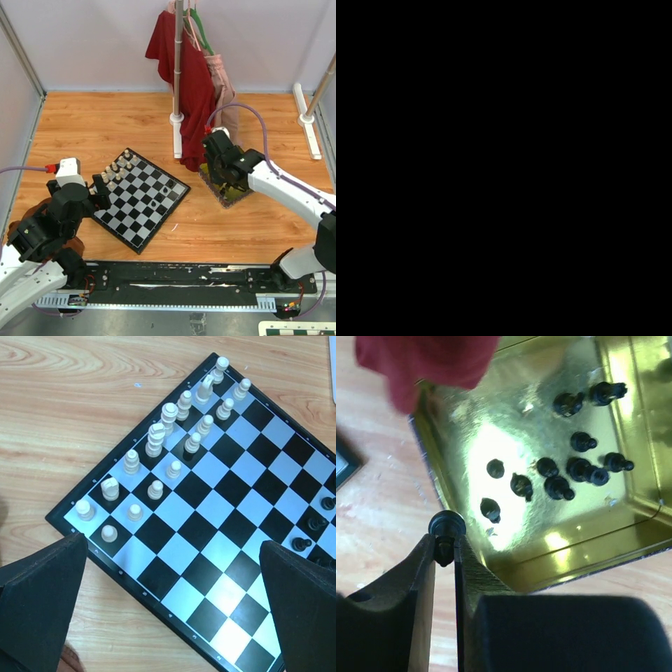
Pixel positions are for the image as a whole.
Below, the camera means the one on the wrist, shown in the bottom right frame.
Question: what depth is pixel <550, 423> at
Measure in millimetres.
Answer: 244

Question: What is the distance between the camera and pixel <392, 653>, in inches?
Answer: 2.2

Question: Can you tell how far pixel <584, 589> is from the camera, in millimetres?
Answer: 291

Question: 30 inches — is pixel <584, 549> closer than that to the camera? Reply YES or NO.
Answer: YES

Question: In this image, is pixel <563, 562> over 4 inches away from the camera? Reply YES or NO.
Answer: YES

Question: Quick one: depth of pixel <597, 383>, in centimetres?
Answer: 24.2

